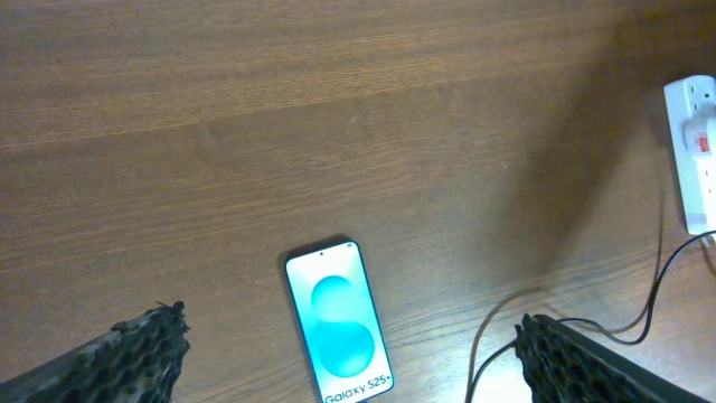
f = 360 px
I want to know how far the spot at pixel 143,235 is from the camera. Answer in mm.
roughly 319 millimeters

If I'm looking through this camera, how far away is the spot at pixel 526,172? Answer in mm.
roughly 422 millimeters

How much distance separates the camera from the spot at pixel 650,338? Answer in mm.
roughly 465 millimeters

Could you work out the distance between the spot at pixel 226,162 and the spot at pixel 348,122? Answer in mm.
roughly 125 millimeters

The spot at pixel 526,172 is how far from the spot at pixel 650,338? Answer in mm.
roughly 281 millimeters

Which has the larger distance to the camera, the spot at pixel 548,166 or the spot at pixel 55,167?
the spot at pixel 548,166

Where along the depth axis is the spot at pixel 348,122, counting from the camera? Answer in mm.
roughly 370 millimeters

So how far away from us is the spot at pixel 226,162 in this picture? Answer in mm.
roughly 338 millimeters

